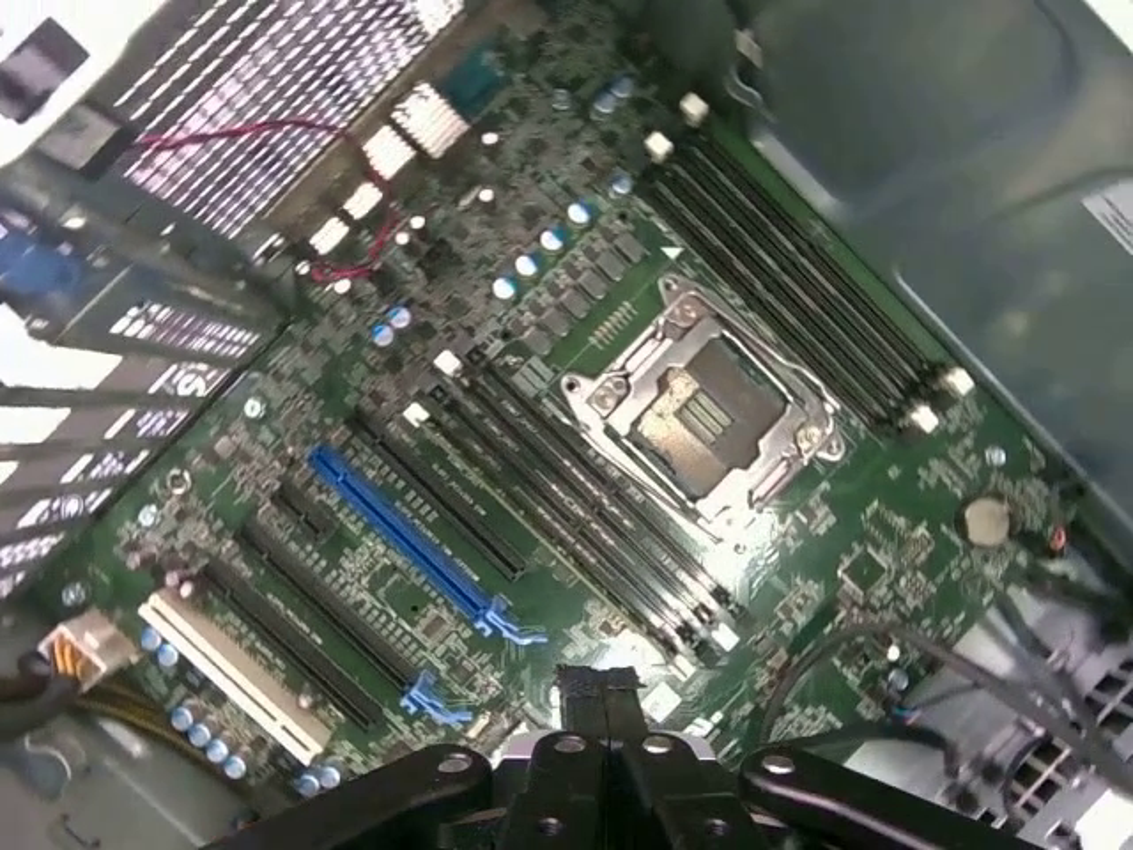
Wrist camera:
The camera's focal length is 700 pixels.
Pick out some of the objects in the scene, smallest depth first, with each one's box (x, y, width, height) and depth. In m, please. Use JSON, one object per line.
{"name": "red wire", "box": [135, 119, 263, 164], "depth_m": 0.271}
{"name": "green motherboard", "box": [44, 2, 1009, 770], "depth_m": 0.275}
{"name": "black cable", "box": [777, 721, 184, 56], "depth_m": 0.279}
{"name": "black cable", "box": [1000, 737, 44, 90], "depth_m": 0.297}
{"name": "black cable", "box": [1018, 567, 115, 71], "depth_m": 0.311}

